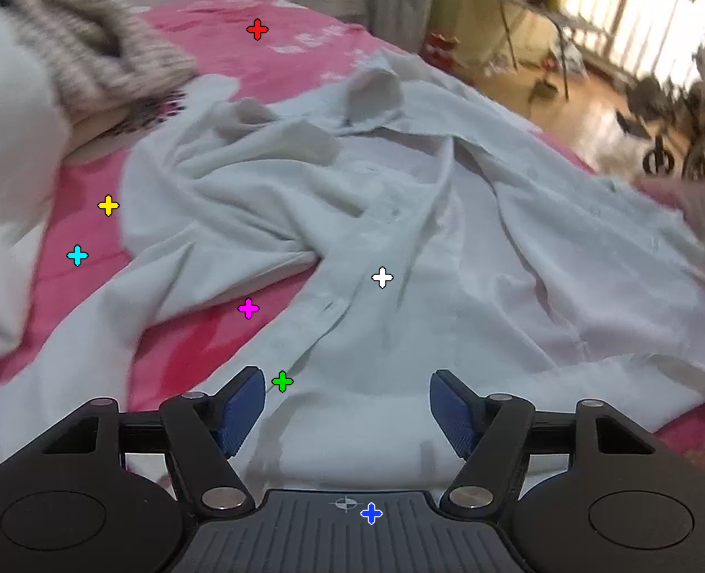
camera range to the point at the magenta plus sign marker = 22.3 centimetres
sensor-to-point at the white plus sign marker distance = 23.7 centimetres
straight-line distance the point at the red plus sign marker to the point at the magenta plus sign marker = 49.8 centimetres
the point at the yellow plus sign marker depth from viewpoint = 25.2 centimetres
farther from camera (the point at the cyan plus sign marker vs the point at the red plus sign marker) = the point at the red plus sign marker
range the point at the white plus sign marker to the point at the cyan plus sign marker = 19.3 centimetres
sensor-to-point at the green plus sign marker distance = 19.5 centimetres
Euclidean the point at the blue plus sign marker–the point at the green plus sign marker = 14.3 centimetres
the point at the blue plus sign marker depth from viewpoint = 5.7 centimetres
